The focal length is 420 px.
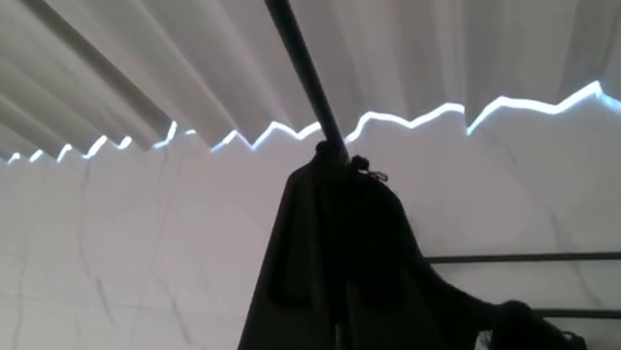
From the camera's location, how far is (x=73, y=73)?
145.1 cm

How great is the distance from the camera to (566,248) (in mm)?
1096

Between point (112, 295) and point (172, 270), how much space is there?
259 millimetres

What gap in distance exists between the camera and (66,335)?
143.7cm

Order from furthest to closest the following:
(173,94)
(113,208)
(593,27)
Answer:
(113,208), (173,94), (593,27)

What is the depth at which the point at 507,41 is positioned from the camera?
1.15m

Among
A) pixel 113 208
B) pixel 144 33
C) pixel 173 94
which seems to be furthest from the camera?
pixel 113 208

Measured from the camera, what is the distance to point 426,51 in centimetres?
118.5

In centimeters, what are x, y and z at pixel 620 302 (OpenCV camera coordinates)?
(73.4, 30.3, 100.5)

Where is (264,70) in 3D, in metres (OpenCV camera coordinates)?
(-0.149, -0.333, 1.323)

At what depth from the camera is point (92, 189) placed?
1.76 metres

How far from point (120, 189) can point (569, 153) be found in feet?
5.35

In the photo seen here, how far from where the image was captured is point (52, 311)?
1.51 meters

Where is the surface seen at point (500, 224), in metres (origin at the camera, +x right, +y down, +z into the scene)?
(0.531, 0.140, 1.177)

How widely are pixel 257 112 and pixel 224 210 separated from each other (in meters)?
0.39

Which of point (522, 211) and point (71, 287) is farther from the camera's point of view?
point (71, 287)

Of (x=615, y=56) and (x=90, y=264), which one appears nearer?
(x=615, y=56)

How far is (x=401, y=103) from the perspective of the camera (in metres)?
1.37

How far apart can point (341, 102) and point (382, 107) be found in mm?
145

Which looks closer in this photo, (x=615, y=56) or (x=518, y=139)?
(x=615, y=56)

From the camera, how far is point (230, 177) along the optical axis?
155.7 centimetres

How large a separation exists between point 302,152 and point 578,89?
86.3cm

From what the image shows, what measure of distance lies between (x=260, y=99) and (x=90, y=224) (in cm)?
89.9
